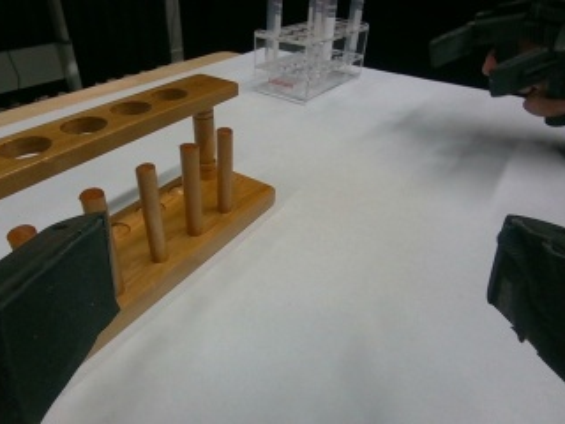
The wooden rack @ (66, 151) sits 16.6 centimetres from the camera.
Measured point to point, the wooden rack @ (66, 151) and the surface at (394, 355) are 18.2 centimetres apart.
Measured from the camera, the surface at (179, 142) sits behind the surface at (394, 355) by 18.0 centimetres.
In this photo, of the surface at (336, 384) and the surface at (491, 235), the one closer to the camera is the surface at (336, 384).
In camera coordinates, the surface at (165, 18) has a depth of 245.3 centimetres.
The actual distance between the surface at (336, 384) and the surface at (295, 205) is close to 14.5 centimetres.
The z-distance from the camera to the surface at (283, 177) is 32.7 centimetres.
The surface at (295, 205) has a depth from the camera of 29.3 centimetres.
